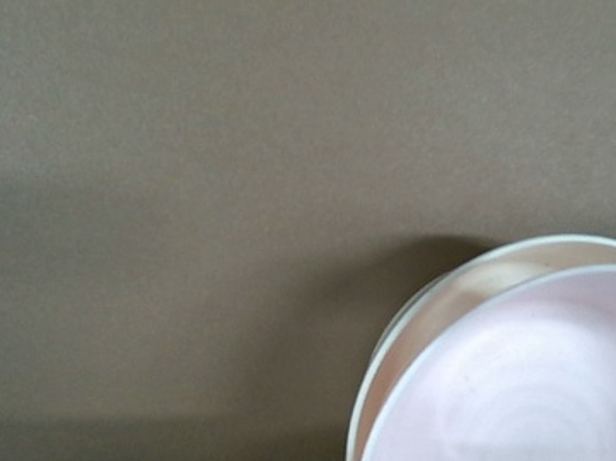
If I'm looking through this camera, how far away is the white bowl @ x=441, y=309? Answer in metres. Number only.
0.171

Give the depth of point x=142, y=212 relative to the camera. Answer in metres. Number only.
0.202

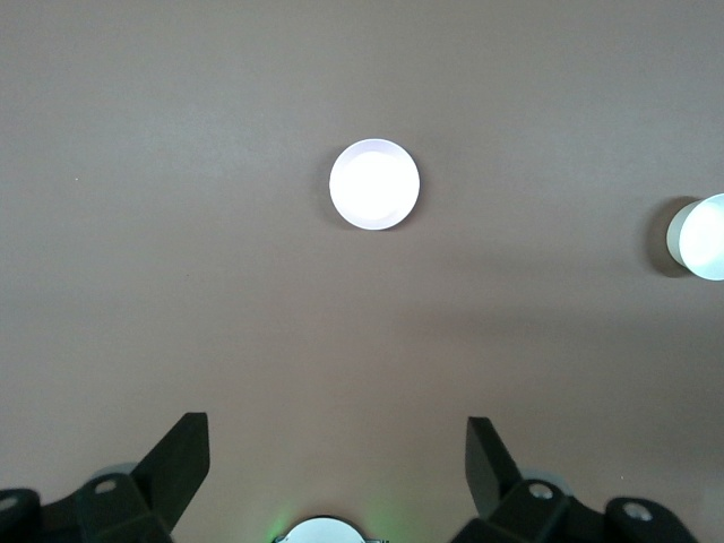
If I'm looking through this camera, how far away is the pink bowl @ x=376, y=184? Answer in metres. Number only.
0.629

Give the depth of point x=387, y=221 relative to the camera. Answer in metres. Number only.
0.622

